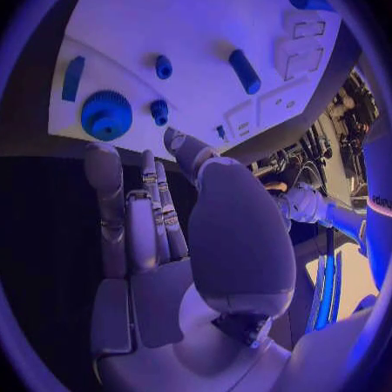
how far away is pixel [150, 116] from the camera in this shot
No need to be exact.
approx. 14 cm

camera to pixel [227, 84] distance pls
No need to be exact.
approx. 12 cm

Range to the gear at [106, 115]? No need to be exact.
approx. 9 cm

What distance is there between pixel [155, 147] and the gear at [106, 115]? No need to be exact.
approx. 13 cm

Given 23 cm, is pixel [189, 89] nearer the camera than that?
yes

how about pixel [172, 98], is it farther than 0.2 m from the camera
no

